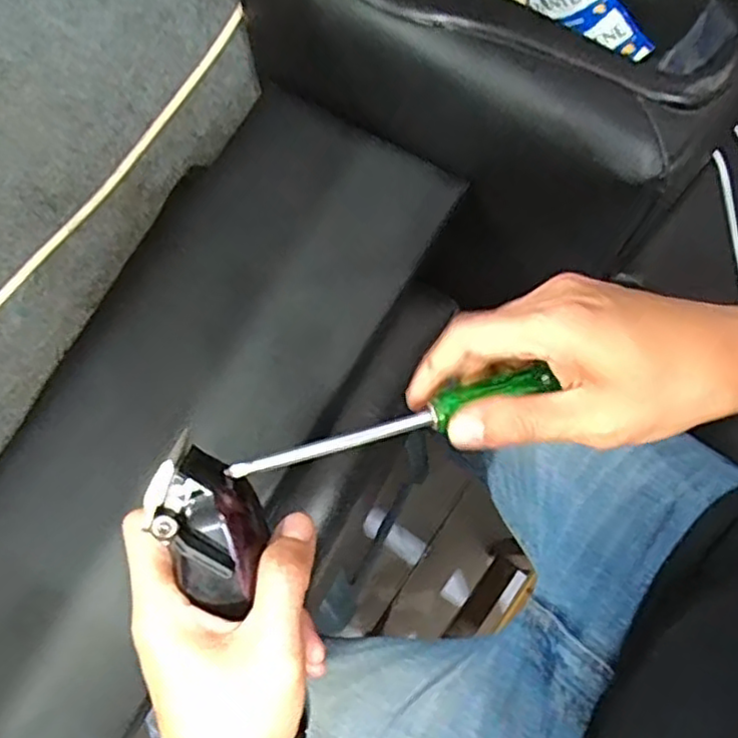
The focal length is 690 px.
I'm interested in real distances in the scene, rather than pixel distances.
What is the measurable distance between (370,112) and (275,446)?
29.5cm

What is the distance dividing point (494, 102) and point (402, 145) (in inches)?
4.07

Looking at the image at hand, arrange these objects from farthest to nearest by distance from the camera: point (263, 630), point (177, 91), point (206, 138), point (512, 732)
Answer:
point (206, 138) → point (177, 91) → point (512, 732) → point (263, 630)

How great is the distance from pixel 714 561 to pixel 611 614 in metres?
0.084

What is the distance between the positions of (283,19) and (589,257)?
320mm

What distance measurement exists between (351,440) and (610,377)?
12.1 cm

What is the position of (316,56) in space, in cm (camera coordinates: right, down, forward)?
(-4.4, -26.0, 57.5)

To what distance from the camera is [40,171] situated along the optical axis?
54.4 centimetres

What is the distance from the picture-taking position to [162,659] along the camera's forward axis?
0.303 m

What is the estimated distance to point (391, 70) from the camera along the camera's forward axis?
55.1cm

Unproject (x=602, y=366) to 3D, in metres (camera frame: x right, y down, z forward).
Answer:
(0.100, -0.001, 0.296)

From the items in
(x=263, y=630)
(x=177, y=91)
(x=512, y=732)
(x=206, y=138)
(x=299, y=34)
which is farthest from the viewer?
(x=206, y=138)

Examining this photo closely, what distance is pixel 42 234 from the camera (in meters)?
0.581

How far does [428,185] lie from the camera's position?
0.576 m

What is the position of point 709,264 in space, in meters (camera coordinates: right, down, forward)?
(0.322, -0.099, 0.653)

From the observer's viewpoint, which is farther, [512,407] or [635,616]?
[635,616]

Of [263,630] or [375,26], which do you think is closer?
[263,630]

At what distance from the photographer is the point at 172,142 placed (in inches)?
26.19

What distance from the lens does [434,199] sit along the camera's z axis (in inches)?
22.19

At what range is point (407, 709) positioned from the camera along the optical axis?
1.772ft

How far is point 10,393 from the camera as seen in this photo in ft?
2.174

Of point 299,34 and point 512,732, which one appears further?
point 299,34

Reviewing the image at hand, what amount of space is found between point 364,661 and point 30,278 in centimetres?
43.2
